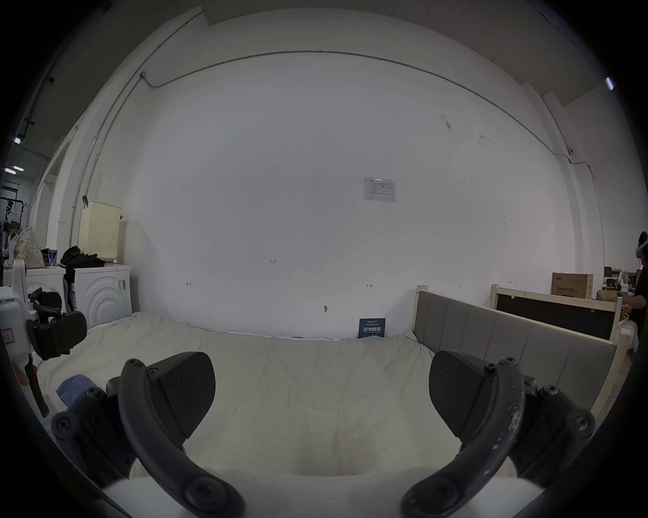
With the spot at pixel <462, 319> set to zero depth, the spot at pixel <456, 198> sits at fifty-seven centimetres.
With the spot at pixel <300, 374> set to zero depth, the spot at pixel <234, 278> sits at forty-eight centimetres.
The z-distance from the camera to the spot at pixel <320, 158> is one hundred nineteen centimetres.
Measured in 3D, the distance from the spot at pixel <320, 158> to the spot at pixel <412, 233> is eighty-one centimetres.
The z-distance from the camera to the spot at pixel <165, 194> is one hundred thirteen centimetres.
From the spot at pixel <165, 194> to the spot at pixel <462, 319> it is two hundred eight centimetres.
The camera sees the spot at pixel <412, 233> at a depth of one hundred twenty-one centimetres.
